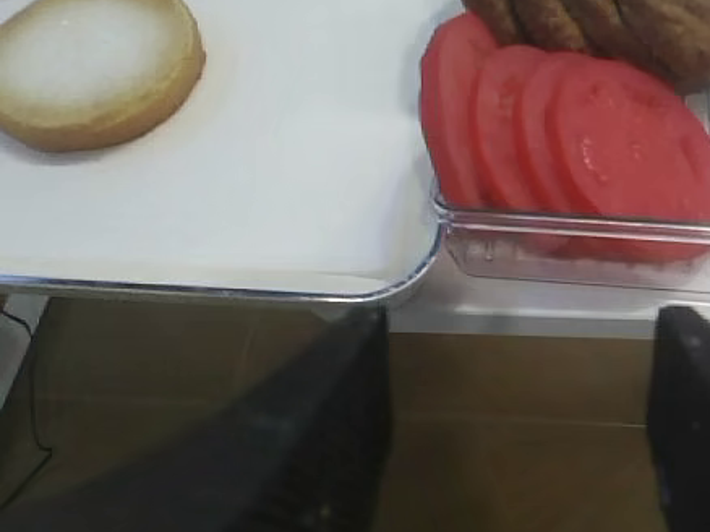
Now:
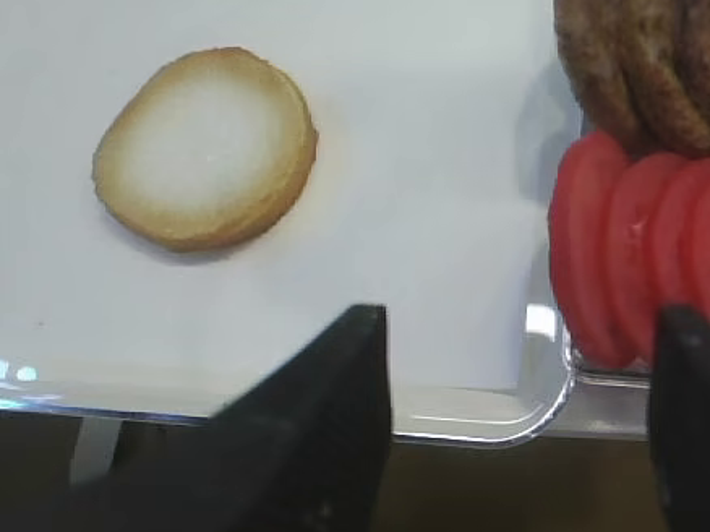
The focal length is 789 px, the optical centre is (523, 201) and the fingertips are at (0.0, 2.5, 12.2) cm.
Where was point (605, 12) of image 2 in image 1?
out of view
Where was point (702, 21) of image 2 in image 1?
out of view
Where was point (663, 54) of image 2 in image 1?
out of view
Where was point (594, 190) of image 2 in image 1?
[465, 61]
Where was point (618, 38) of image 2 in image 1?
out of view
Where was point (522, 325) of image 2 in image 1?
[396, 218]
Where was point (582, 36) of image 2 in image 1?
out of view
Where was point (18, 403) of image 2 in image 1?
out of view
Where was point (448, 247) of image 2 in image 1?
[326, 152]
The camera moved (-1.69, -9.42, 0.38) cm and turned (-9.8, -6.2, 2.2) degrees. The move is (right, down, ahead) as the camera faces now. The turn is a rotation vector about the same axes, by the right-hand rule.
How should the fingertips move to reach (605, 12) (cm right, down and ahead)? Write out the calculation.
In image 1: out of view, so can't triangulate
Depth ≈ 29.0 cm
Right of the camera = (x - centre x) · depth / focal length = (605 - 523) · 29.0 / 789 = 3.0 cm
Down from the camera = (y - centre y) · depth / focal length = (12 - 201) · 29.0 / 789 = -6.9 cm
Offset = (right, down, depth) - fingertips = (3.0, -6.9, 29.0) - (0.0, 2.5, 12.2) = (3.0, -9.4, 16.8) cm
Is that point where the fingertips would close? no
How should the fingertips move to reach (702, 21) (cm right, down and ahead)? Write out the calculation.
In image 1: out of view, so can't triangulate
Depth ≈ 28.7 cm
Right of the camera = (x - centre x) · depth / focal length = (702 - 523) · 28.7 / 789 = 6.5 cm
Down from the camera = (y - centre y) · depth / focal length = (21 - 201) · 28.7 / 789 = -6.5 cm
Offset = (right, down, depth) - fingertips = (6.5, -6.5, 28.7) - (0.0, 2.5, 12.2) = (6.5, -9.0, 16.5) cm
Is that point where the fingertips would close? no
